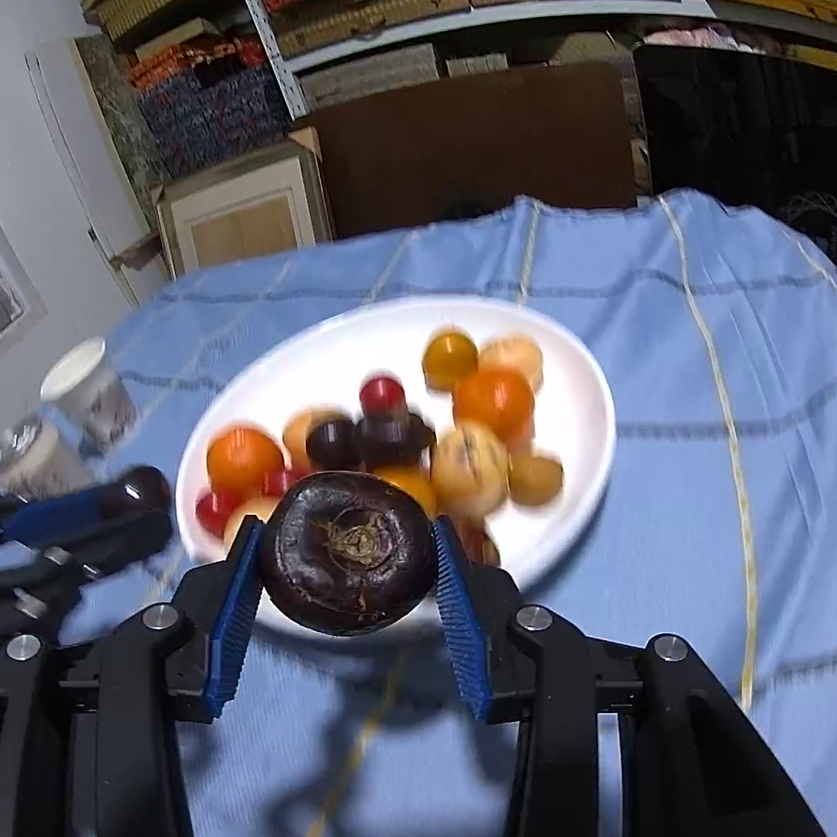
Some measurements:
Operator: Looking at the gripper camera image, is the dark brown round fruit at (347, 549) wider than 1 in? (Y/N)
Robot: Y
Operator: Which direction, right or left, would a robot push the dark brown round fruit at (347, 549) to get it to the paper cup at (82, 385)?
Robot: left
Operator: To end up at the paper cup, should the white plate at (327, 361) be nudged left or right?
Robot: left
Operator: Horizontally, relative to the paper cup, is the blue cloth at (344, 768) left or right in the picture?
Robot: right
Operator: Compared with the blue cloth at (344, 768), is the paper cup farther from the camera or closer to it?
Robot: farther
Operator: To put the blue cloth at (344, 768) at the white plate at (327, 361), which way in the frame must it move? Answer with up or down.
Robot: up
